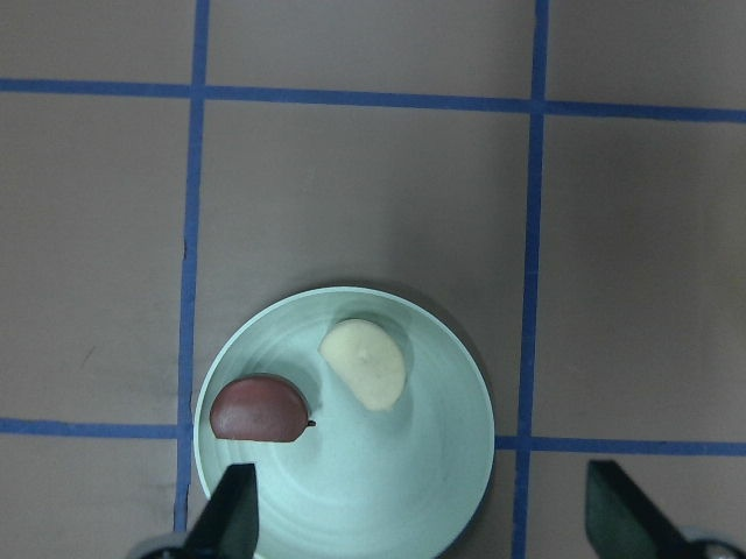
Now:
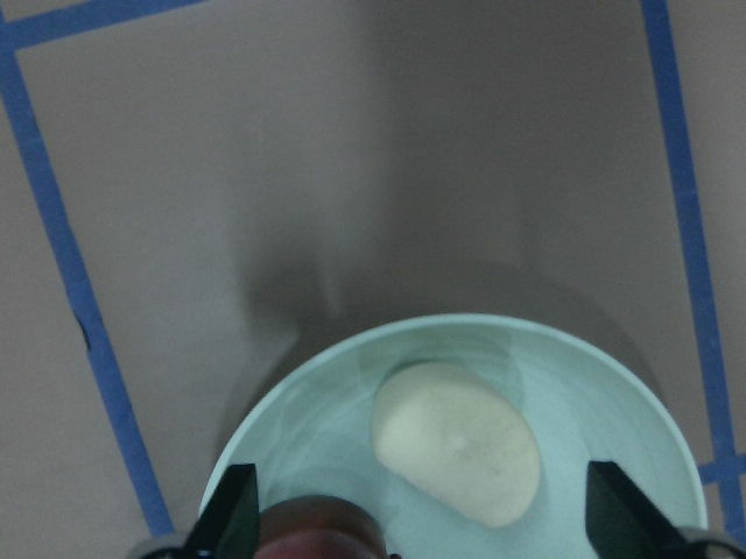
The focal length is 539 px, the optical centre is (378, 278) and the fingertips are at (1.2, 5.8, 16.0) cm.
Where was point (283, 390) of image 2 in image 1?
[281, 305]
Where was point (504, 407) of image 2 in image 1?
[395, 346]
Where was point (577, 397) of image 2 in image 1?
[442, 367]
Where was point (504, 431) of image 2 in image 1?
[389, 356]
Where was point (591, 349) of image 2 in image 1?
[450, 333]
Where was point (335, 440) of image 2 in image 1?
[299, 352]
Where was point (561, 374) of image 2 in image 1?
[435, 349]
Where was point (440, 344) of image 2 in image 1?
[373, 312]
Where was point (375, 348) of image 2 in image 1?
[337, 299]
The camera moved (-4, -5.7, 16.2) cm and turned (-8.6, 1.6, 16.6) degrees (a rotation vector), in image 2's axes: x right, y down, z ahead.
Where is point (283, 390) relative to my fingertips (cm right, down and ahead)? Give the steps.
In image 1: (281, 305)
Lens distortion: small
With the camera's turn undone = (281, 305) rotated by (8.6, -1.6, -16.6) degrees = (266, 254)
Shift in y = 254 - 390 = -136 px
Pixels from centre = 254 - 278 = -24 px
Depth = (focal length * move down - pixels from centre * move ahead) / shift = (539 * (-5.7) - (-24) * 16.2) / (-136) = (-3072.3 - (-388.8)) / (-136) = -2683.5 / (-136) = 19.7 cm
Right of the camera = (x - centre x) * depth / focal length = (283 - 378) * 19.7 / 539 = -3.5 cm
Down from the camera = (y - centre y) * depth / focal length = (390 - 278) * 19.7 / 539 = 4.1 cm
From the fingertips = (right, down, depth) - fingertips = (-3.5, 4.1, 19.7) - (1.2, 5.8, 16.0) = (-4.7, -1.7, 3.7) cm
If I closed now, would that point be between the fingertips? no
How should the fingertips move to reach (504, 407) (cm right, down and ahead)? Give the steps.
In image 1: (395, 346)
Lens distortion: small
With the camera's turn undone = (395, 346) rotated by (8.6, -1.6, -16.6) degrees = (387, 260)
Shift in y = 260 - 407 = -147 px
Pixels from centre = 260 - 278 = -18 px
Depth = (focal length * move down - pixels from centre * move ahead) / shift = (539 * (-5.7) - (-18) * 16.2) / (-147) = (-3072.3 - (-291.6)) / (-147) = -2780.7 / (-147) = 18.9 cm
Right of the camera = (x - centre x) * depth / focal length = (504 - 378) * 18.9 / 539 = 4.4 cm
Down from the camera = (y - centre y) * depth / focal length = (407 - 278) * 18.9 / 539 = 4.5 cm
From the fingertips = (right, down, depth) - fingertips = (4.4, 4.5, 18.9) - (1.2, 5.8, 16.0) = (3.2, -1.3, 2.9) cm
If I closed now, would that point be between the fingertips? no
